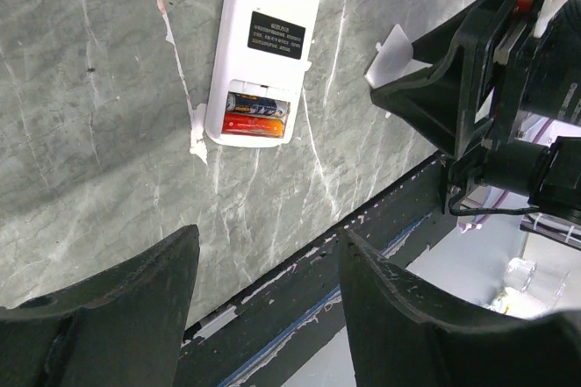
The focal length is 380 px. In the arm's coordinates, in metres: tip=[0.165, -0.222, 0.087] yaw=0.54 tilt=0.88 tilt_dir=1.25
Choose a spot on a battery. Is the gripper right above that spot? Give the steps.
Battery: at (248, 104)
Where the gripper would land: (172, 183)
Gap right in the picture ≈ 0.039 m
Gap up in the picture ≈ 0.040 m
Picture right, in the arm's axes = (cos(yaw), sin(yaw)) = (cos(0.54), sin(0.54)) = (0.858, 0.514)
Picture up, in the arm's axes = (-sin(yaw), cos(yaw)) = (-0.514, 0.858)
Move = gap right × picture right + gap up × picture up = 0.039 × (0.858, 0.514) + 0.040 × (-0.514, 0.858) = (0.013, 0.054) m
New position = tip + move = (0.165, -0.222) + (0.013, 0.054) = (0.178, -0.168) m
Length of the move = √(0.013² + 0.054²) = 0.056 m
Lined up (within 0.02 m)? 0.056 ≥ 0.02, so no
